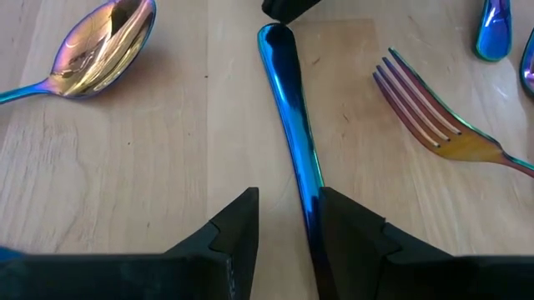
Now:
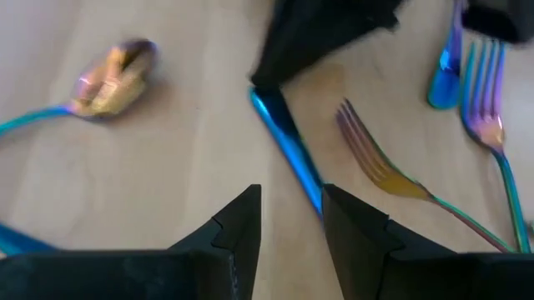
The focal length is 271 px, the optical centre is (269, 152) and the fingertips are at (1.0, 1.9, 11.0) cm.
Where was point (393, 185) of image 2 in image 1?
[456, 148]
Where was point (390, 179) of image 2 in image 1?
[453, 141]
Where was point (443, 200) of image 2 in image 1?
[525, 161]
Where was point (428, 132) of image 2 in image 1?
[480, 87]
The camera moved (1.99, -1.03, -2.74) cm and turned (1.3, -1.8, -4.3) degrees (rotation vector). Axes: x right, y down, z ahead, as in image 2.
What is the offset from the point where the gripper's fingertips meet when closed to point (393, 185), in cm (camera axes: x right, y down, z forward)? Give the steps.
Match in image 1: (456, 148)
Lens distortion: small
Corrected for the turn = (456, 148) rotated by (-1.3, 1.8, 4.3) degrees = (468, 169)
Shift in x = 468 - 393 = 75 px
Pixels from centre = 468 - 269 = 199 px
Depth = (focal length * move right - pixels from centre * move ahead) / shift = (271 * 1.99 - 199 * (-2.74)) / 75 = (539.29 - (-545.26)) / 75 = 1084.55 / 75 = 14.5 cm
Right of the camera = (x - centre x) * depth / focal length = (393 - 269) * 14.5 / 271 = 6.6 cm
Down from the camera = (y - centre y) * depth / focal length = (185 - 152) * 14.5 / 271 = 1.8 cm
From the fingertips = (right, down, depth) - fingertips = (6.6, 1.8, 14.5) - (1.0, 1.9, 11.0) = (5.6, -0.1, 3.5) cm
Between the fingers? no
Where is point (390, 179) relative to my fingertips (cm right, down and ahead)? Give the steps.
Match in image 1: (453, 141)
Lens distortion: small
Corrected for the turn = (453, 141) rotated by (-1.3, 1.8, 4.3) degrees = (466, 161)
Shift in x = 466 - 390 = 76 px
Pixels from centre = 466 - 269 = 197 px
Depth = (focal length * move right - pixels from centre * move ahead) / shift = (271 * 1.99 - 197 * (-2.74)) / 76 = (539.29 - (-539.78)) / 76 = 1079.07 / 76 = 14.2 cm
Right of the camera = (x - centre x) * depth / focal length = (390 - 269) * 14.2 / 271 = 6.3 cm
Down from the camera = (y - centre y) * depth / focal length = (179 - 152) * 14.2 / 271 = 1.4 cm
From the fingertips = (right, down, depth) - fingertips = (6.3, 1.4, 14.2) - (1.0, 1.9, 11.0) = (5.3, -0.5, 3.2) cm
Between the fingers? no
